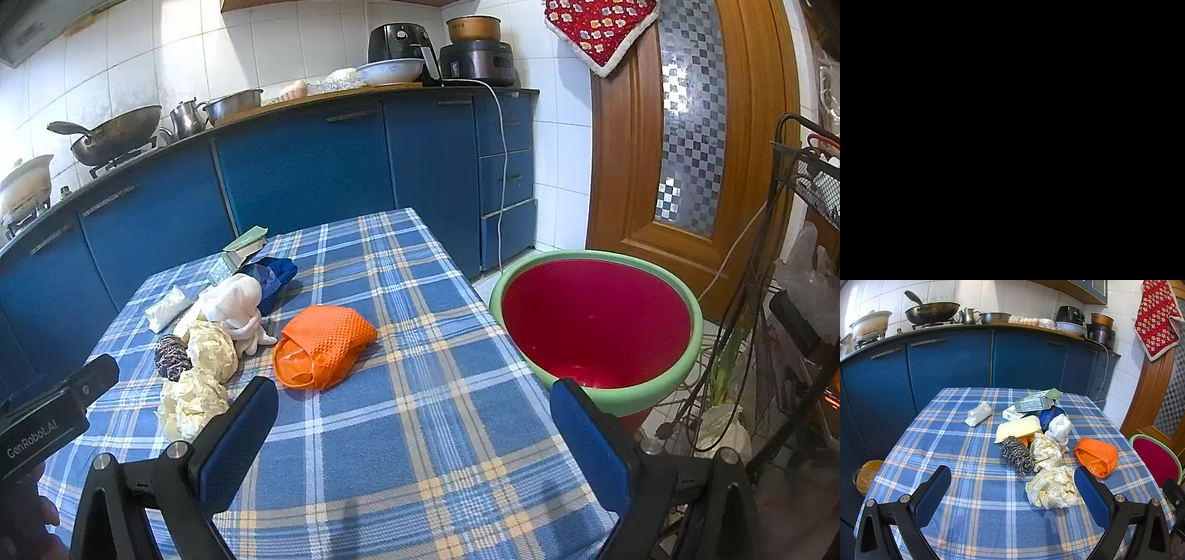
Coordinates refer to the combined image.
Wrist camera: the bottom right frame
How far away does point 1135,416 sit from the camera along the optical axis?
1.01m

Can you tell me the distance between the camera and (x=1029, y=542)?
0.424 feet

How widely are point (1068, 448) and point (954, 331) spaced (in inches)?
23.30

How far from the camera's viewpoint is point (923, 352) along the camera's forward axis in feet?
1.55

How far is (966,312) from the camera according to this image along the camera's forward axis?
75.6 cm

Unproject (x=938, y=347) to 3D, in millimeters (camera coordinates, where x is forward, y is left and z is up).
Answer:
(495, 306, 301)

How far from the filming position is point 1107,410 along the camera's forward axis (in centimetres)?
134.2

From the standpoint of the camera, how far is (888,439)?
544mm

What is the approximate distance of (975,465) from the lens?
22.9cm

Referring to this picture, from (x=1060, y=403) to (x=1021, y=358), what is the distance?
0.37 meters

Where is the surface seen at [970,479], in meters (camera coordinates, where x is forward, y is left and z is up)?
(0.206, 0.065, -0.090)

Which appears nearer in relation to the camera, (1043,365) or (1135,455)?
(1135,455)

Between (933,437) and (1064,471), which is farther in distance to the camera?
(933,437)

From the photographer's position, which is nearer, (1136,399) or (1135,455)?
(1135,455)

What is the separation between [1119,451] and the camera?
0.27 m

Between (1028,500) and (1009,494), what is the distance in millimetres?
29

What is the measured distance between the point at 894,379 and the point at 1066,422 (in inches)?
25.49
